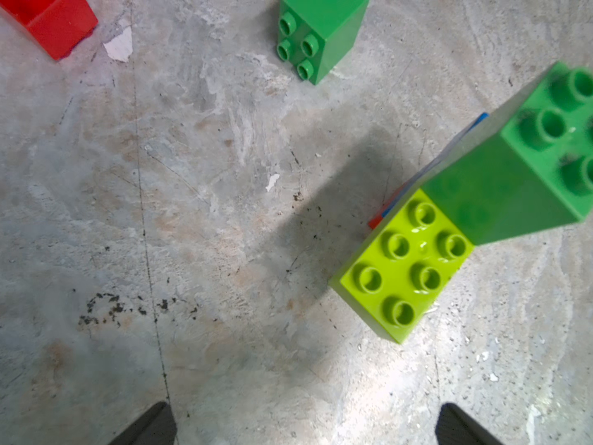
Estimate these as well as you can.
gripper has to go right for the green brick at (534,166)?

Yep.

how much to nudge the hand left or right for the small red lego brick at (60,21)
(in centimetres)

12.3 cm left.

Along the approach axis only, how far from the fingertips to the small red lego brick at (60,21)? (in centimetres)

Approx. 11.2 cm.

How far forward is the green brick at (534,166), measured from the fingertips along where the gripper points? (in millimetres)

Approx. 11 mm.

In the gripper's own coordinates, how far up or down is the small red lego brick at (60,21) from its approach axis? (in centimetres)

12.2 cm up.

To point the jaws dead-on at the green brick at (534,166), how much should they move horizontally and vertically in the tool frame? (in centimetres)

5.9 cm right, 7.4 cm up.

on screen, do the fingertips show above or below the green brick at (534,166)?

Below.

